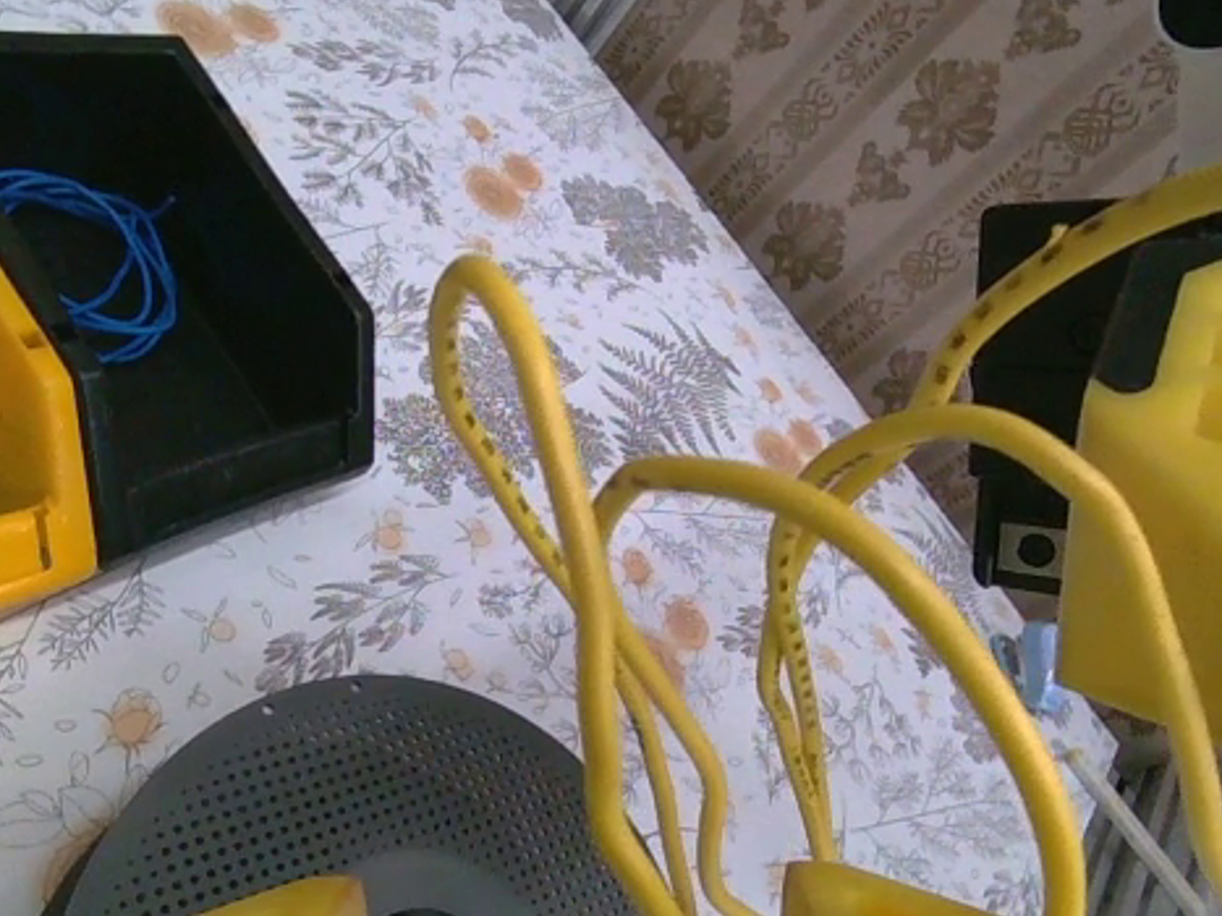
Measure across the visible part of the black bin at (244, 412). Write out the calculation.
Actual size ≈ 18.2 cm
Edge pixels: (45, 35), (265, 498)
Size in the image = √((265 − 45)² + (498 − 35)²) = 513 px
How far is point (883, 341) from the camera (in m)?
0.76
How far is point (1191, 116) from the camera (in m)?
0.14
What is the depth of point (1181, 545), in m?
0.09
